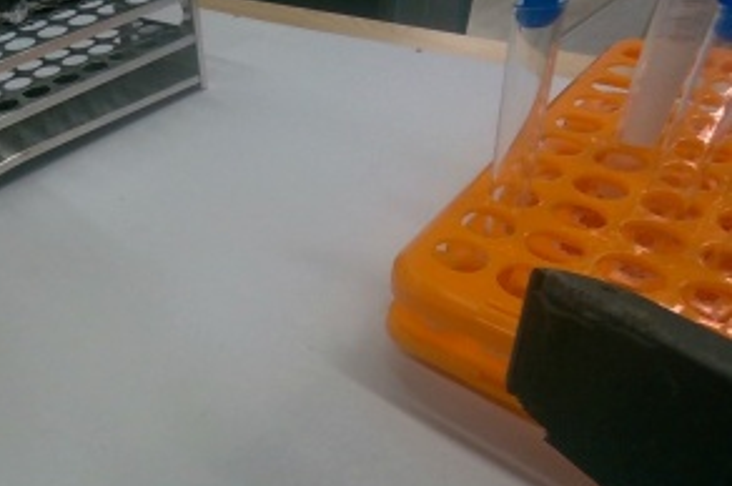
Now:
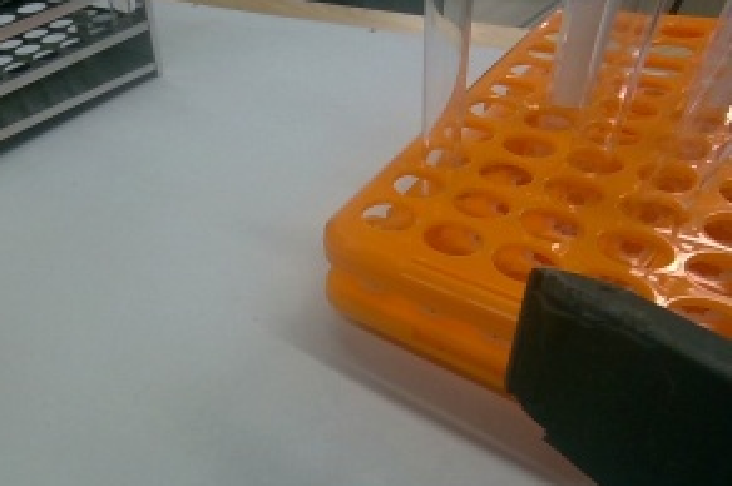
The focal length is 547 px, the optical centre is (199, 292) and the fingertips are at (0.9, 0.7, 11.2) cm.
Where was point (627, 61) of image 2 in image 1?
[712, 100]
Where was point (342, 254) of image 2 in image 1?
[408, 290]
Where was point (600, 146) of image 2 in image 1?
[676, 189]
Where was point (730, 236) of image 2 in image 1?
out of view
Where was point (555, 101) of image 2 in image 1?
[625, 139]
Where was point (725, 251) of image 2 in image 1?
out of view
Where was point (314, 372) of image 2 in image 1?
[373, 407]
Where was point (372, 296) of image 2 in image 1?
[436, 334]
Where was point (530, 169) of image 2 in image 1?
[603, 211]
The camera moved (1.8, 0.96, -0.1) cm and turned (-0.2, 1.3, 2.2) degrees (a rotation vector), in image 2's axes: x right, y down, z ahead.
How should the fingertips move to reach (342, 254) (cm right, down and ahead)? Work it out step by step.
Match in image 1: (408, 290)
Lens distortion: small
Without the rotation = (408, 290) rotated by (0.2, -1.3, -2.2) degrees = (394, 280)
Parallax in x = 394 - 342 = 52 px
Pixels from centre = 394 - 199 = 195 px
Depth = (focal length × move right - pixels from centre × move ahead) / parallax = (547 × 1.8 - 195 × (-0.1)) / 52 = (984.6 - (-19.5)) / 52 = 1004.1 / 52 = 19.3 cm
Right of the camera = (x - centre x) × depth / focal length = (342 - 199) × 19.3 / 547 = 5.0 cm
Down from the camera = (y - centre y) × depth / focal length = (254 - 292) × 19.3 / 547 = -1.3 cm
From the fingertips = (right, down, depth) - fingertips = (5.0, -1.3, 19.3) - (0.9, 0.7, 11.2) = (4.1, -2.0, 8.1) cm
Is that point where the fingertips would close? no
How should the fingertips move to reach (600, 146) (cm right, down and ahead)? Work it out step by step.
Match in image 1: (676, 189)
Lens distortion: small
Without the rotation = (676, 189) rotated by (0.2, -1.3, -2.2) degrees = (651, 171)
Parallax in x = 651 - 600 = 51 px
Pixels from centre = 651 - 199 = 452 px
Depth = (focal length × move right - pixels from centre × move ahead) / parallax = (547 × 1.8 - 452 × (-0.1)) / 51 = (984.6 - (-45.2)) / 51 = 1029.8 / 51 = 20.2 cm
Right of the camera ≈ 15.0 cm
Down from the camera ≈ -5.5 cm
From the fingertips = (right, down, depth) - fingertips = (15.0, -5.5, 20.2) - (0.9, 0.7, 11.2) = (14.1, -6.2, 9.0) cm
Is that point where the fingertips would close? no
